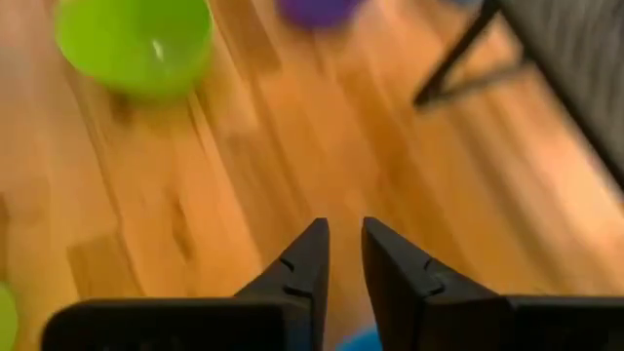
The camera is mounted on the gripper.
point (301, 150) observed depth - 287 mm.
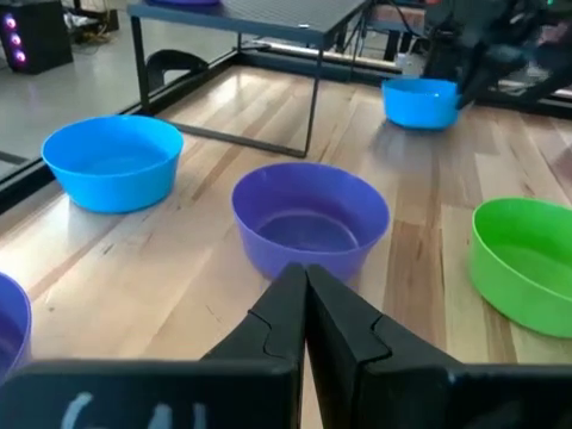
point (54, 335) observed depth - 228 mm.
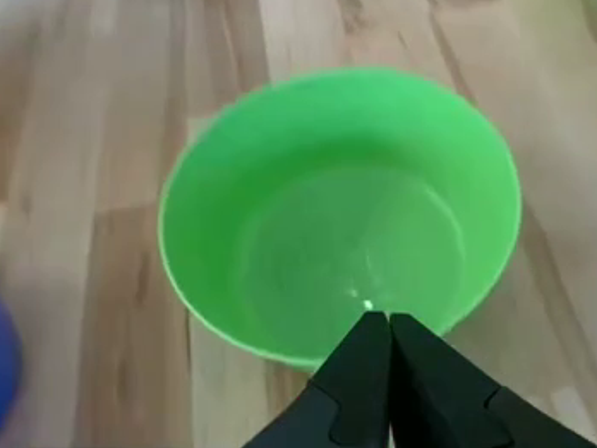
the green bowl at (342, 215) observed depth - 222 mm.
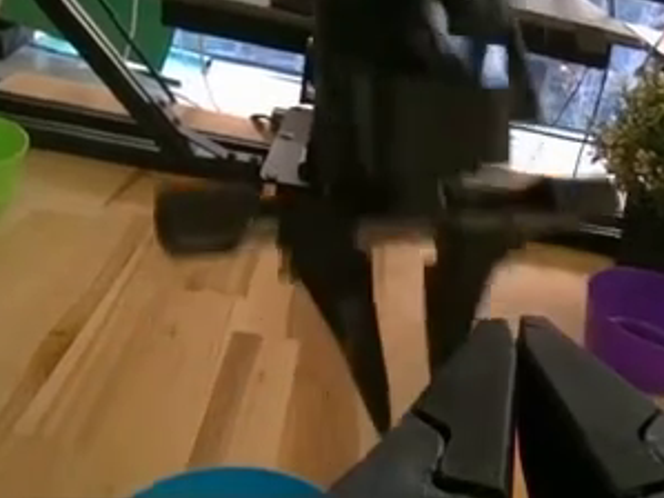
point (638, 132) observed depth - 557 mm.
